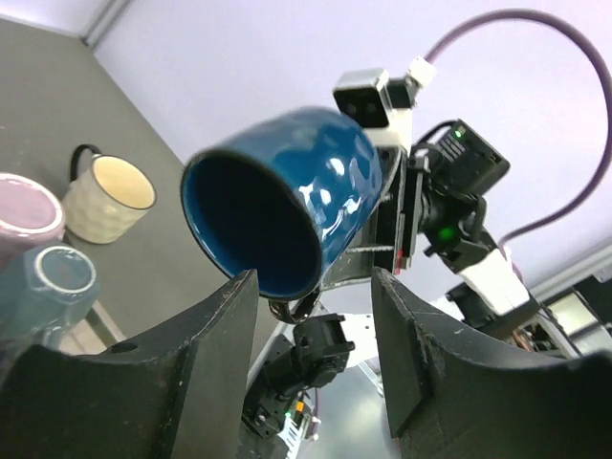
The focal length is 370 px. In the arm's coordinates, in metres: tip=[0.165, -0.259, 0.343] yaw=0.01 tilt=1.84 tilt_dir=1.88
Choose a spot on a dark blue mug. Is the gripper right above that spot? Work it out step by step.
Dark blue mug: at (292, 167)
Where the gripper would land: below the image
Error right in the image ≈ -0.032 m
Error up in the image ≈ 0.038 m
Image right, in the arm's axes = (cos(yaw), sin(yaw)) = (cos(0.01), sin(0.01)) = (1.000, 0.010)
Image up, in the arm's axes = (-sin(yaw), cos(yaw)) = (-0.010, 1.000)
Move = error right × image right + error up × image up = -0.032 × (1.000, 0.010) + 0.038 × (-0.010, 1.000) = (-0.032, 0.038) m
Goal = tip + move = (0.165, -0.259) + (-0.032, 0.038) = (0.133, -0.221) m
Distance to move = √((-0.032)² + 0.038²) = 0.050 m
Lined up (within 0.02 m)? 0.050 ≥ 0.02, so no
